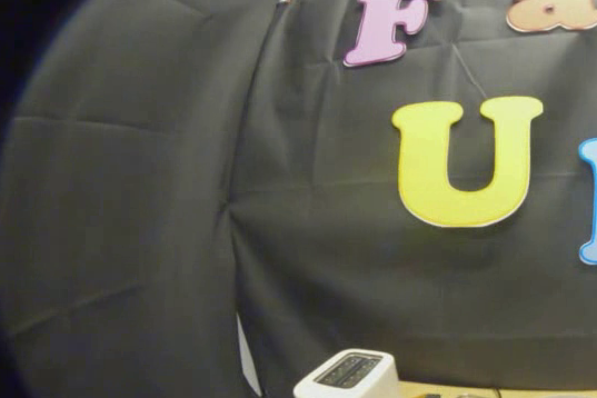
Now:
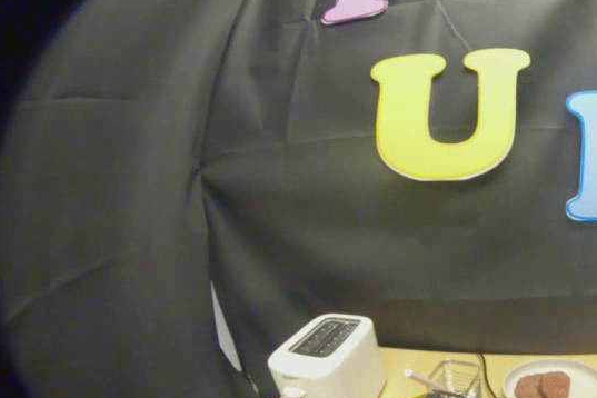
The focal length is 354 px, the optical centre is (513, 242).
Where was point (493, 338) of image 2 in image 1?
[509, 375]
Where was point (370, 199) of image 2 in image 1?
[393, 242]
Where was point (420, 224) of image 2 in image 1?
[441, 266]
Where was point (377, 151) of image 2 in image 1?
[400, 198]
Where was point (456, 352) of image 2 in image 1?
[473, 388]
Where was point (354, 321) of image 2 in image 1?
[376, 357]
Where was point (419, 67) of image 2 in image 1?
[438, 115]
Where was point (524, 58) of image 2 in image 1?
[537, 106]
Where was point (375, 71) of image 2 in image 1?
[396, 118]
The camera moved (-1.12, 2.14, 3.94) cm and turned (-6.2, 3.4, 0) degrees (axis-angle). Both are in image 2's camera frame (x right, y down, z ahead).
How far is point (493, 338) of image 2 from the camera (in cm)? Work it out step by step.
Same point in image 1: (509, 375)
Lens distortion: too large to triangulate
Depth ≈ 84.0 cm
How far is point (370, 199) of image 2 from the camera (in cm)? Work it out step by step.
Same point in image 1: (393, 242)
Lens distortion: too large to triangulate
Depth ≈ 74.1 cm
